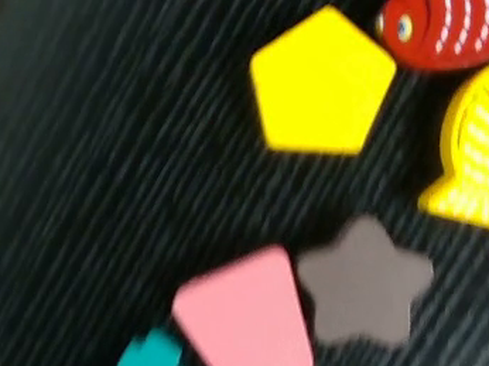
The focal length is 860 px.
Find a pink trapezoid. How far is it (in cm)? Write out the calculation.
Position in the image: (245, 322)
Edge pixels: (196, 353), (300, 307)
Apparent span = √((300 − 196)² + (353 − 307)²) = 114 px
Actual span ≈ 3.0 cm
Depth = focal length × actual span / apparent span = 860 × 3.0 / 114 = 22.6 cm
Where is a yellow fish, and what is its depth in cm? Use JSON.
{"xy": [485, 143], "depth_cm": 20.7}
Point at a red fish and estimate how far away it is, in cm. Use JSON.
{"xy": [462, 19], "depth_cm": 20.6}
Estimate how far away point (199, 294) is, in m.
0.226
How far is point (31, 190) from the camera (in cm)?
23.7
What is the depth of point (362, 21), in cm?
22.0
